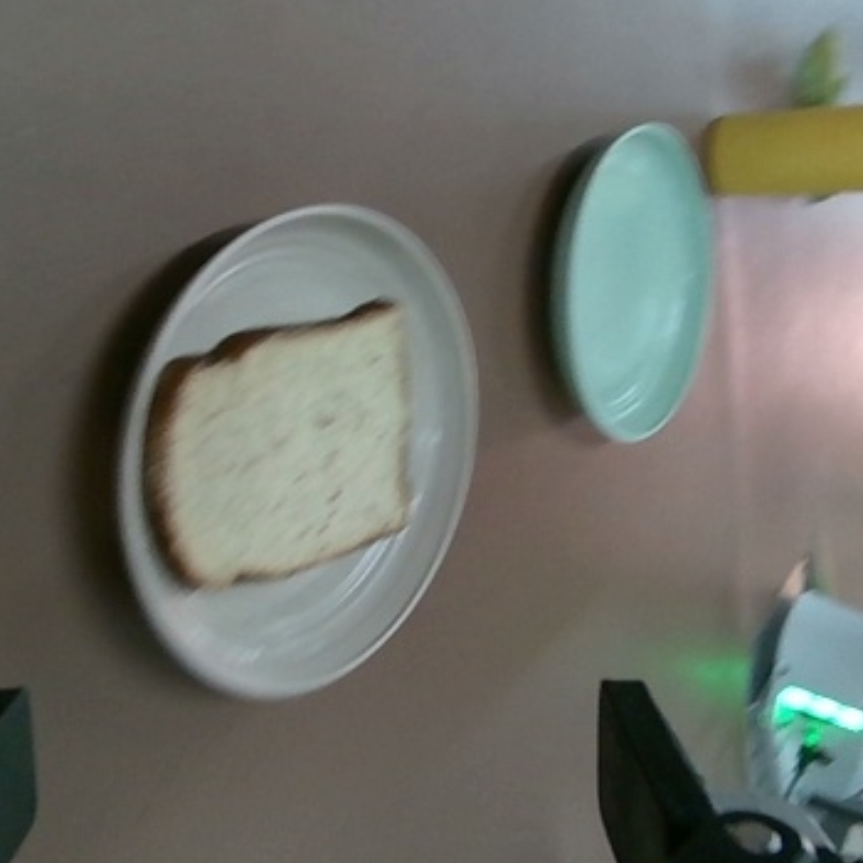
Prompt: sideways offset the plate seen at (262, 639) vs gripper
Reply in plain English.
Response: From here, 39 mm left.

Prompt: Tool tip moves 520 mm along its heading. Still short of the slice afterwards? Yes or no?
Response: no

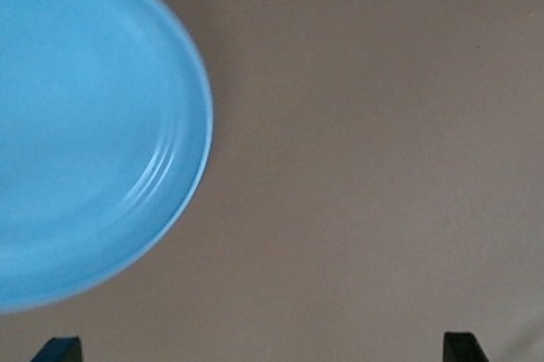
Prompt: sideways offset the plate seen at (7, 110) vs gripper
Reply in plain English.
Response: From here, 135 mm left.

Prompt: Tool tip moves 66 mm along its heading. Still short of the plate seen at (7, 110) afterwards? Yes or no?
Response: yes

